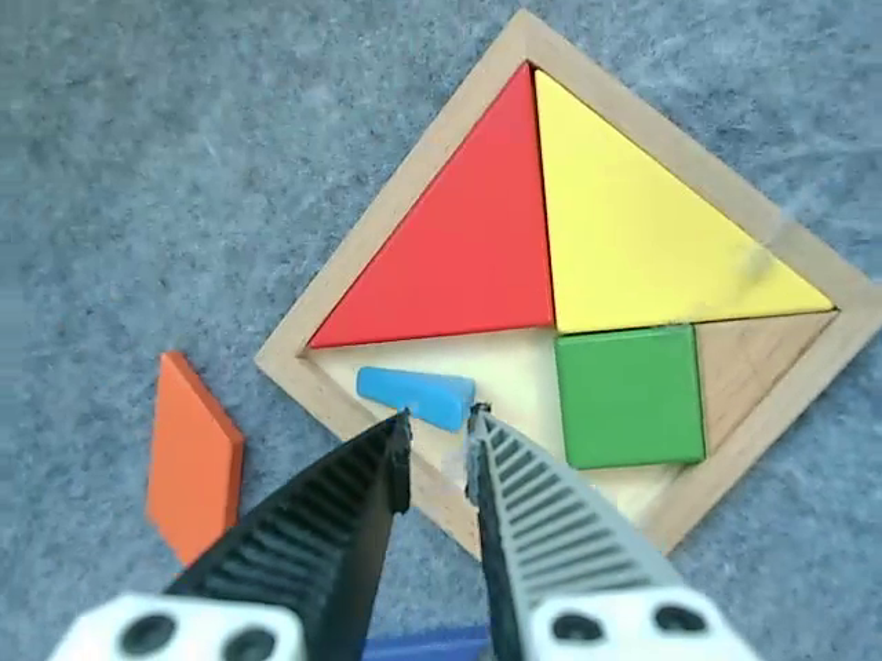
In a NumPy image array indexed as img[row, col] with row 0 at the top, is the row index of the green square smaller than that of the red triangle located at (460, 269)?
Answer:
no
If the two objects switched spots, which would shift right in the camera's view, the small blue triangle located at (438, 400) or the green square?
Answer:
the small blue triangle
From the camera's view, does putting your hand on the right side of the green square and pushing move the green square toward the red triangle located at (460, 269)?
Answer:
yes
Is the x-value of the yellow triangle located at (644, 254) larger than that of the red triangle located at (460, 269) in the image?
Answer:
yes
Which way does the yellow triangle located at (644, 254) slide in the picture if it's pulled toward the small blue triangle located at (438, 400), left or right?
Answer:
left
